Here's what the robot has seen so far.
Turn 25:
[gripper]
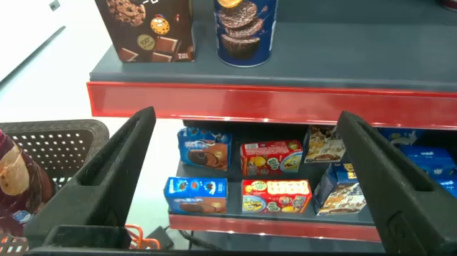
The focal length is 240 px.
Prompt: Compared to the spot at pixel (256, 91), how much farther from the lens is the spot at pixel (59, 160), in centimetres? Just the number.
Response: 6

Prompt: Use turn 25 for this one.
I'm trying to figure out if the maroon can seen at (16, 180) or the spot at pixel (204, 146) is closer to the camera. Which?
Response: maroon can seen at (16, 180)

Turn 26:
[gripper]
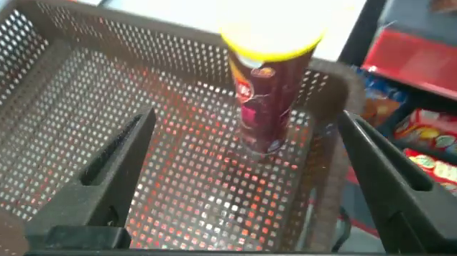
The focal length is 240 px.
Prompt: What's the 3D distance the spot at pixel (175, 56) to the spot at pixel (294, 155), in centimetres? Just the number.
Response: 22

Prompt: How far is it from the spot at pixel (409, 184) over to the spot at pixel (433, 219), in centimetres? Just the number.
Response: 2

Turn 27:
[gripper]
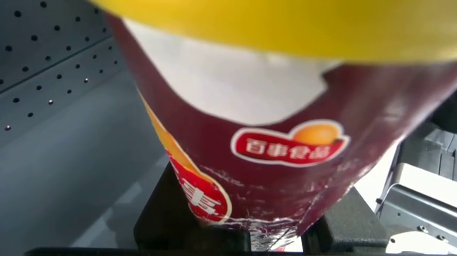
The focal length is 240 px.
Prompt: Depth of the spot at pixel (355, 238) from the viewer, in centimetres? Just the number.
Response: 6

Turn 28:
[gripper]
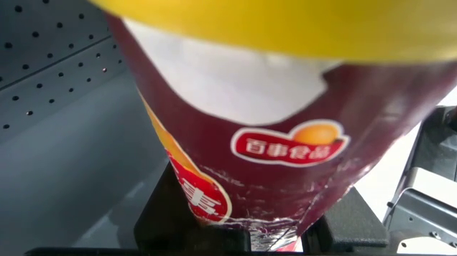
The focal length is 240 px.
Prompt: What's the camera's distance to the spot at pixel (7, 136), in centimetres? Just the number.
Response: 20

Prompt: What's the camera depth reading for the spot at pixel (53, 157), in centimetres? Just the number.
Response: 21

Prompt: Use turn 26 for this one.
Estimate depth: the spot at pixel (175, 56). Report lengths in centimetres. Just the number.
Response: 34

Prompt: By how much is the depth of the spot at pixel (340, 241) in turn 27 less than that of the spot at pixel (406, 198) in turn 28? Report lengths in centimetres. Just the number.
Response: 34

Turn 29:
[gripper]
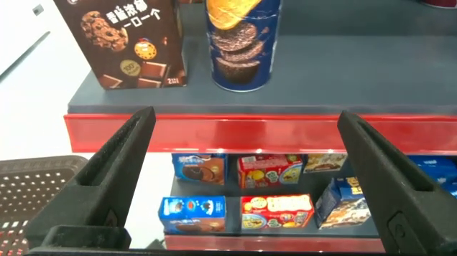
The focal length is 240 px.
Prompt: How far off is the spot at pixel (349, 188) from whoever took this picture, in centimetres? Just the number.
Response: 39

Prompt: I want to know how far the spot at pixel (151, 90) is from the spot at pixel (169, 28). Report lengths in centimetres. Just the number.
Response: 6

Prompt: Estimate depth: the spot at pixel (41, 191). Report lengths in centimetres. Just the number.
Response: 24

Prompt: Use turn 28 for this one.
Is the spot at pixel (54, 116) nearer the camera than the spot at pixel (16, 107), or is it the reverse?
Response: spot at pixel (16, 107)

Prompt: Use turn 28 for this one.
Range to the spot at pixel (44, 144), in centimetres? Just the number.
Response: 21

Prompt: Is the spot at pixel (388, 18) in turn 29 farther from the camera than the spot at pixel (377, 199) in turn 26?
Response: yes

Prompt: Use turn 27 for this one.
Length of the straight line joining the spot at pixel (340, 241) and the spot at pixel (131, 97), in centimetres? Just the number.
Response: 27

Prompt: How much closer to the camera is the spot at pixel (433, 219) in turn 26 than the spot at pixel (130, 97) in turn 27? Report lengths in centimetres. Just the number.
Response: 21

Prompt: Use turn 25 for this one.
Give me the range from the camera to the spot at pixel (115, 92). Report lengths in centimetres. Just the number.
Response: 23

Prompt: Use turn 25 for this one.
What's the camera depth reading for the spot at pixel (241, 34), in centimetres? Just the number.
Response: 21

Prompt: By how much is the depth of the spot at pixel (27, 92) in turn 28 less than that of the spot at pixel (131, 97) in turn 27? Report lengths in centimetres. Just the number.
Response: 8

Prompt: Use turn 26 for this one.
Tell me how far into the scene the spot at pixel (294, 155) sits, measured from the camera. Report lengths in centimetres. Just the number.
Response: 32

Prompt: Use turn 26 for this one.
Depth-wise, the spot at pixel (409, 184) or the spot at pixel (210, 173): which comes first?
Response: spot at pixel (409, 184)

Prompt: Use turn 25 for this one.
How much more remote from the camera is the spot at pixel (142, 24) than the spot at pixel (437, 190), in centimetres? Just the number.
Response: 13

